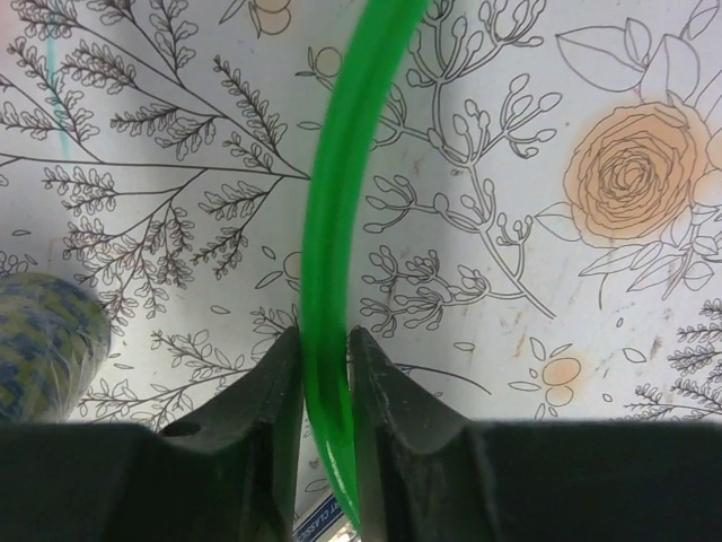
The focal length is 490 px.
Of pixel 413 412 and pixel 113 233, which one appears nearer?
pixel 413 412

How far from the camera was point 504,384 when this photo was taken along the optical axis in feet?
0.542

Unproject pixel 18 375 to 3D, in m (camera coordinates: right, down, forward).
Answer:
(-0.075, 0.023, 0.101)

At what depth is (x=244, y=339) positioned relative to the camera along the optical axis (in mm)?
148

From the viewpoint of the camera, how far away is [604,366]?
0.166 meters

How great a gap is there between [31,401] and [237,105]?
8.4 centimetres

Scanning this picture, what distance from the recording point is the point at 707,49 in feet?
0.423

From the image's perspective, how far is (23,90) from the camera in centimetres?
11.5

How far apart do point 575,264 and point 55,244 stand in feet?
0.495

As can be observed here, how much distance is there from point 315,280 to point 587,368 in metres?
0.098

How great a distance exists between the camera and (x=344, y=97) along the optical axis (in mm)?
120

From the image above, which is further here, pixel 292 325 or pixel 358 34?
pixel 292 325

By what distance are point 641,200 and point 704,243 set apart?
27mm

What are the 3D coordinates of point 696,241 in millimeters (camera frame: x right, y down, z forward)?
(100, -9, 151)

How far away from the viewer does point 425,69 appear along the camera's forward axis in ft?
0.406

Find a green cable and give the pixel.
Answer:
[344,192]

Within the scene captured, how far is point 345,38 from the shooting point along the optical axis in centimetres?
11.9

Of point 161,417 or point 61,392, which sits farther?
point 161,417
